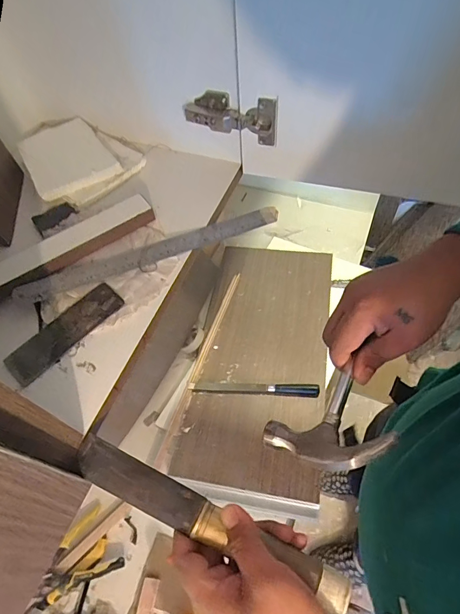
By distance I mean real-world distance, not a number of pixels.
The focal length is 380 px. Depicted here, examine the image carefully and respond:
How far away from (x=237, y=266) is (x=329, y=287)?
0.937ft

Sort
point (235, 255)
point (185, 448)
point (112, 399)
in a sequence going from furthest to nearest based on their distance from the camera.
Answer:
point (235, 255), point (185, 448), point (112, 399)

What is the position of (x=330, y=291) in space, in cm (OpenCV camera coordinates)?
(29.2, -4.6, 111.1)

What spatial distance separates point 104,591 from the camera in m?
0.803

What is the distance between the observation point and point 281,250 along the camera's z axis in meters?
1.227

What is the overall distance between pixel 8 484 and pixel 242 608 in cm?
17.7

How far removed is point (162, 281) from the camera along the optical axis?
1.486ft

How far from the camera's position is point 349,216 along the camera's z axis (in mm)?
1355

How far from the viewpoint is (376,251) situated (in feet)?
6.586

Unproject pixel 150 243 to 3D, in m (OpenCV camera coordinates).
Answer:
(-0.101, -0.080, 0.483)

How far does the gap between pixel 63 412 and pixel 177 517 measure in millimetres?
150

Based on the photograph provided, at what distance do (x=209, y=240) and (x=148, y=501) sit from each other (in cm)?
30.4

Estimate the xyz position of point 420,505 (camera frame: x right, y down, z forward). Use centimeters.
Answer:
(13.8, 14.4, 27.7)

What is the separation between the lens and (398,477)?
1.023ft

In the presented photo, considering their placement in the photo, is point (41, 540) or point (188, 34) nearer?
point (41, 540)

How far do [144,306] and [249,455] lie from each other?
597mm

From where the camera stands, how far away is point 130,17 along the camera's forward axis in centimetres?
49.2

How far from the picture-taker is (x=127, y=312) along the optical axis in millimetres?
428

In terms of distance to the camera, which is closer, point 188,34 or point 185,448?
point 188,34

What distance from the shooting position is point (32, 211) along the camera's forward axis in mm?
524

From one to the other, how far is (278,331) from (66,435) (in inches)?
30.17

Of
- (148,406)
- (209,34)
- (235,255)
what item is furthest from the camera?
(235,255)

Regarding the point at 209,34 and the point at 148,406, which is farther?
the point at 148,406
